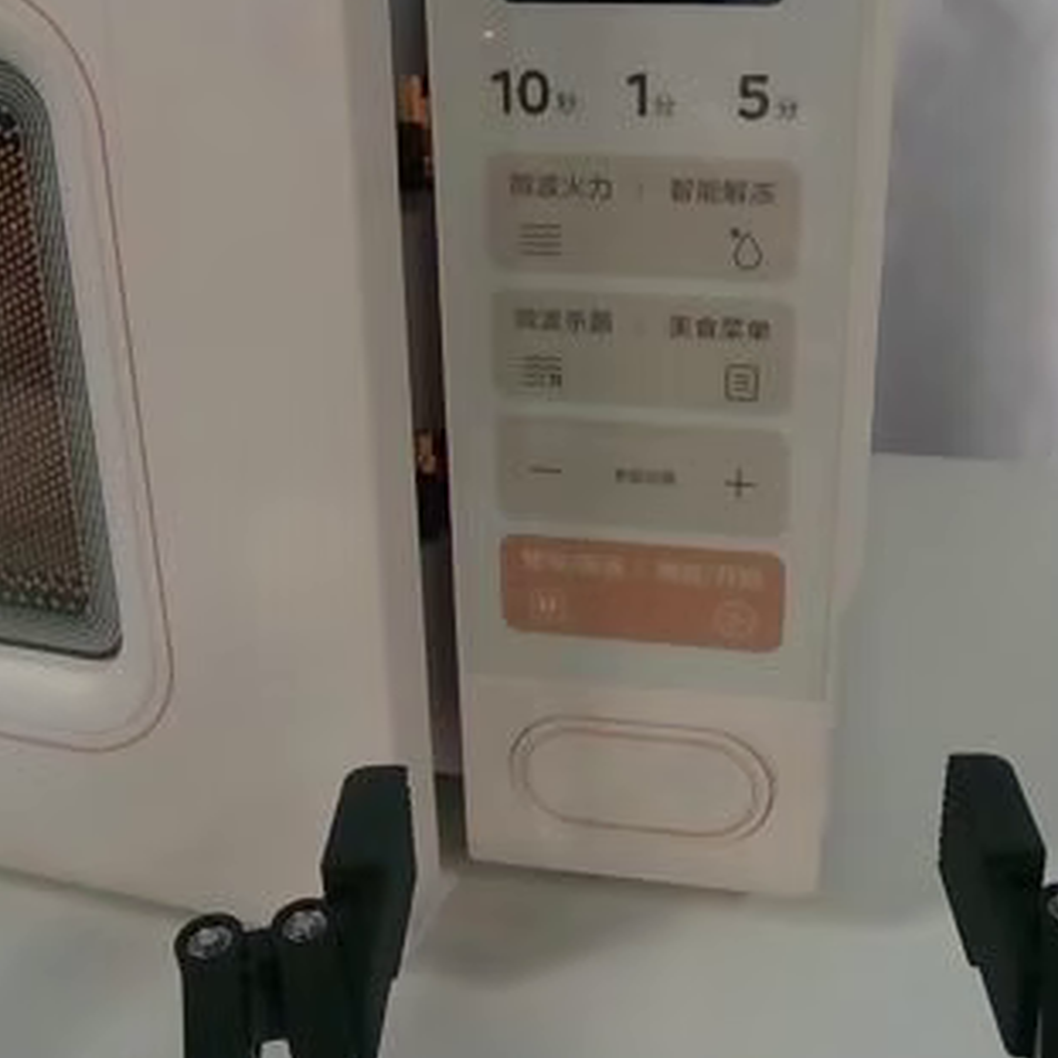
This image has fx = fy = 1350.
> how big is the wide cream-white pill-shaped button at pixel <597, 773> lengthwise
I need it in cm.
5.7
